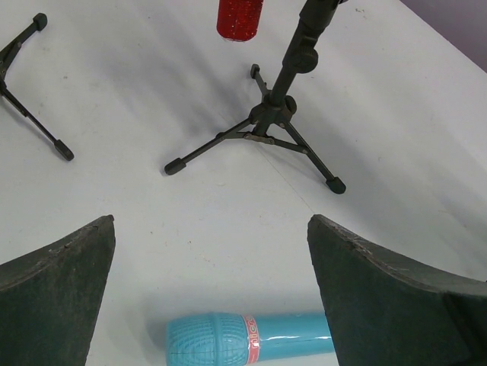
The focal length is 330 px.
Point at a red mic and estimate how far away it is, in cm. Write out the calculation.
Pixel: (233, 14)
Endpoints: (218, 20), (259, 20)
Size in the image = 259 - 218 = 41 px
True size ≈ 3.7 cm
Distance from the camera = focal length × true size / size in the image = 330 × 3.7 / 41 = 29.8 cm
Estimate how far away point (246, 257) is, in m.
0.322
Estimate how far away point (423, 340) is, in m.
0.068
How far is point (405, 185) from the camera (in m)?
0.395
